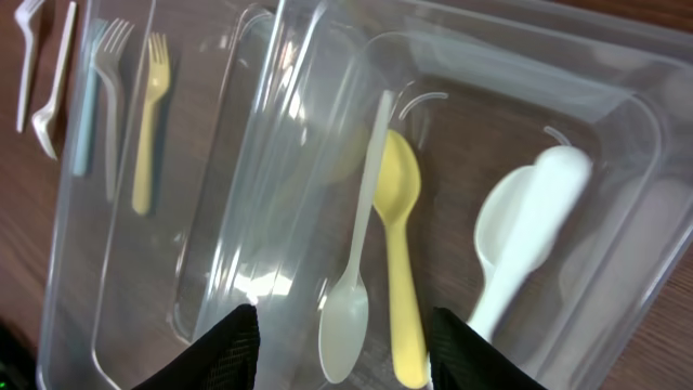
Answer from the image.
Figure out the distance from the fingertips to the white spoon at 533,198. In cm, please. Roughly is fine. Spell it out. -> fourteen centimetres
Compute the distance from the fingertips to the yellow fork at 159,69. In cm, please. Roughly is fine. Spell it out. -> thirty centimetres
